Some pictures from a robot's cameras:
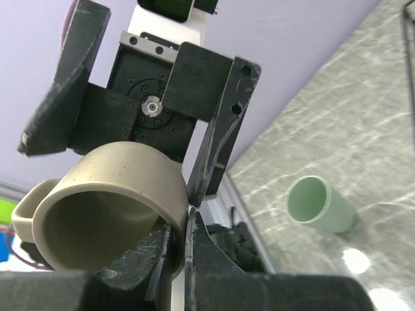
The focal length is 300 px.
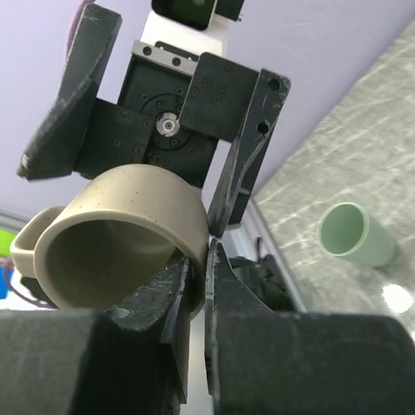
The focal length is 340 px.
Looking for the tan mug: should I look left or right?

Left

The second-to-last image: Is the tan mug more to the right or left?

Left

